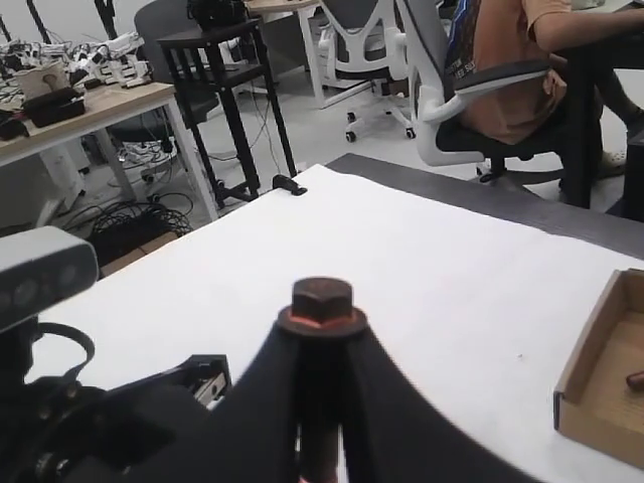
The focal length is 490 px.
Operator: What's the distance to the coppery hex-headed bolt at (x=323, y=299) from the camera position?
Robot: 0.106 m
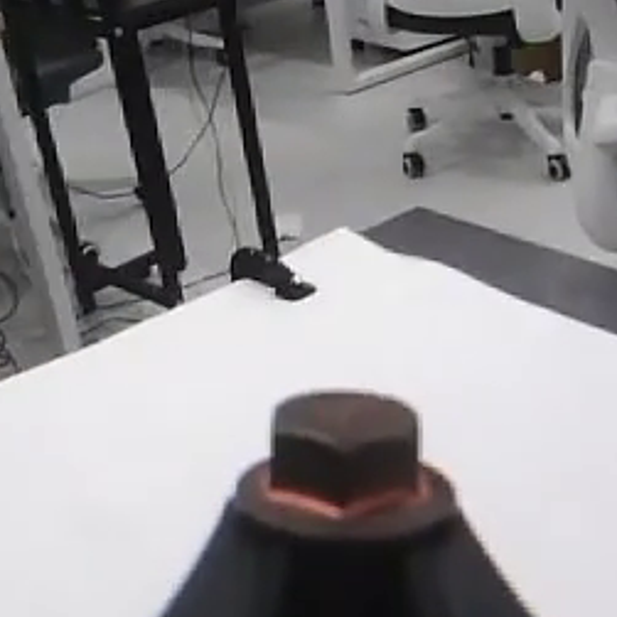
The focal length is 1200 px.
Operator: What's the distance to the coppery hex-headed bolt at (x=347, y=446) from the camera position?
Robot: 0.107 m
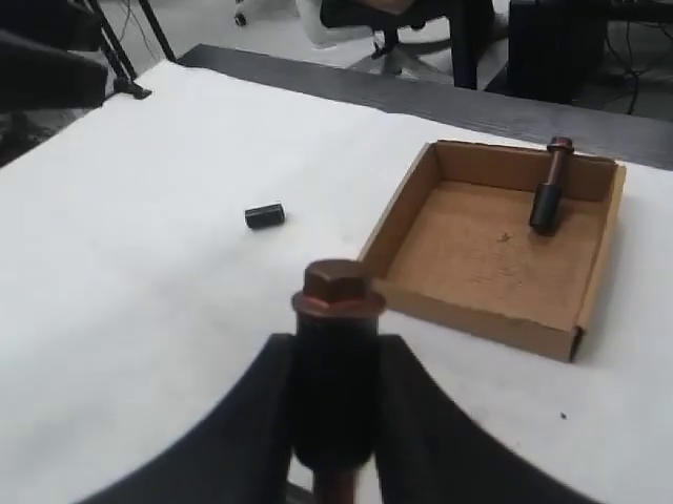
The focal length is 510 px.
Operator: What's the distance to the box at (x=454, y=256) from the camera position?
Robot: 0.409 m
